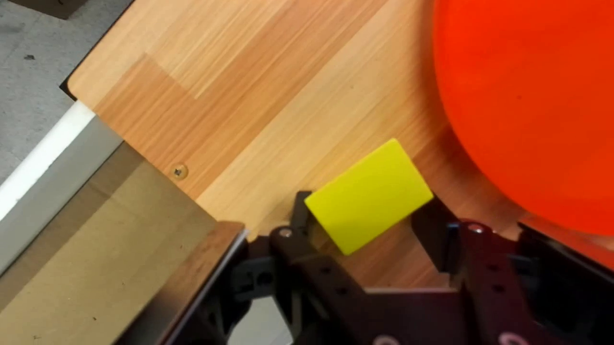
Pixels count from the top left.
depth diff pixel <545, 97> - pixel <439, 321> - 0.07m
the block at <369, 194> range from camera - 0.15m
the plate at <532, 105> observed depth - 0.16m
range the block at <369, 194> to the plate at <532, 105> - 0.09m
depth at pixel <58, 123> - 0.17m
